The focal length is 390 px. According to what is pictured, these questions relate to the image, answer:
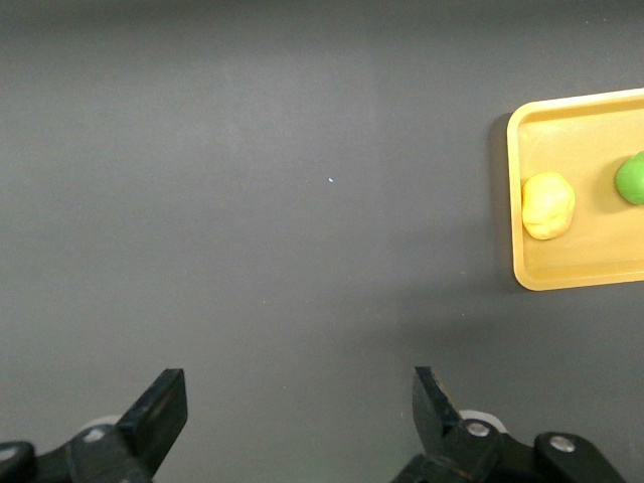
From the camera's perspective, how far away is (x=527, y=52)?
54.2 cm

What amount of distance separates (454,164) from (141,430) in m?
0.54

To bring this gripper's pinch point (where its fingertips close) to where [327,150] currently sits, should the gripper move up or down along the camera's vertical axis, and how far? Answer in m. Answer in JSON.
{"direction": "up", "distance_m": 0.203}

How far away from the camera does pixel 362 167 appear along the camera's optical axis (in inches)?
22.69

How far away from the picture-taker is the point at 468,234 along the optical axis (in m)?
0.58

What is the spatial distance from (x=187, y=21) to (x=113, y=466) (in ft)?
2.03

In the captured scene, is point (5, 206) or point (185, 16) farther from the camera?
point (5, 206)

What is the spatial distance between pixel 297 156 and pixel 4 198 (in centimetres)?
47.0

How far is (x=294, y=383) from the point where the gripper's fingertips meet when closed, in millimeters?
497

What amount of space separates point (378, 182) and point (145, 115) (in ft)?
1.19

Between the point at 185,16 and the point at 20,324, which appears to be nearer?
the point at 185,16

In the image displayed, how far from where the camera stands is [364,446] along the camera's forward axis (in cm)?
64.3

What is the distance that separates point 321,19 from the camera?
21.62 inches

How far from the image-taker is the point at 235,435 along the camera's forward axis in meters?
0.65

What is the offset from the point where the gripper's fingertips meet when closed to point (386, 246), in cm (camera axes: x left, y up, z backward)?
(-10.4, 6.2, -42.8)

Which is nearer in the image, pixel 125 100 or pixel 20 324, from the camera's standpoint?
pixel 125 100

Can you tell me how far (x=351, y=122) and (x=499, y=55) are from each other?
0.23 metres

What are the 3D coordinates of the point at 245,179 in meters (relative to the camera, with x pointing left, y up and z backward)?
(0.121, 0.100, -0.588)

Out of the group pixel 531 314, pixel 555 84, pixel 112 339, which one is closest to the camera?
pixel 555 84

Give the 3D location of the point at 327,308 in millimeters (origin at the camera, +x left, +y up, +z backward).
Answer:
(-4, -98, -611)

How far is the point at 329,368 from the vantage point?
0.63 metres

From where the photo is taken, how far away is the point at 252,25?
555 mm

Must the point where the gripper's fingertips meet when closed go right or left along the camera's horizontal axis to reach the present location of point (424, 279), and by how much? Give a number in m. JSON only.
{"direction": "right", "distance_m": 0.162}

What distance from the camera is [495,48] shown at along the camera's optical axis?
21.39 inches

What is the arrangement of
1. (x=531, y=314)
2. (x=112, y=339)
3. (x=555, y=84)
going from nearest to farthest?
(x=555, y=84), (x=531, y=314), (x=112, y=339)

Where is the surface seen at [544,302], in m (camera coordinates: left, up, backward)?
(-0.336, -0.086, -0.592)
